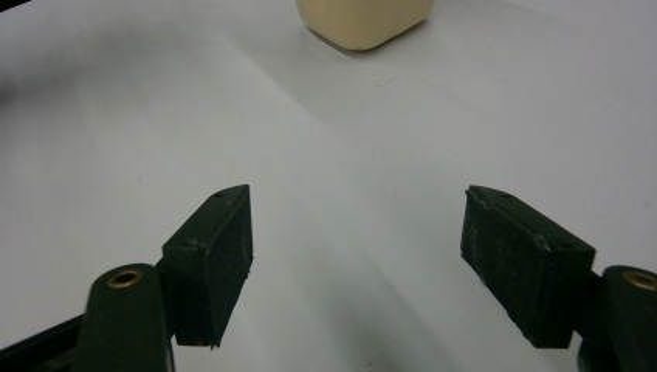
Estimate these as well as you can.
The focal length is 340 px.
Estimate the distance that separates pixel (628, 251) and pixel (318, 86). Give it in cm. No need to be exact. Format: JSON
=> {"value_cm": 18}
Estimate the distance that separates pixel (197, 62) and pixel (527, 313). Give it in cm. No need to be exact. Format: JSON
=> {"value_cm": 27}
Estimate the distance that separates pixel (22, 228) and pixel (306, 244). Give it in cm. No need to be exact. Format: JSON
=> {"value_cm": 17}
which is nearer, pixel (318, 86) or pixel (306, 244)
Format: JSON
=> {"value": "pixel (306, 244)"}
Pixel (151, 24) vs pixel (197, 62): how much deeper into the scene is the first in cm? No need to be exact. Format: JSON
=> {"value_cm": 6}
does pixel (22, 228) exceed 8.6 cm in distance from the camera
Format: JSON
=> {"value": true}
Estimate how far from the lens pixel (527, 313) is. Give it in cm. No need to be exact. Format: JSON
=> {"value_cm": 7}
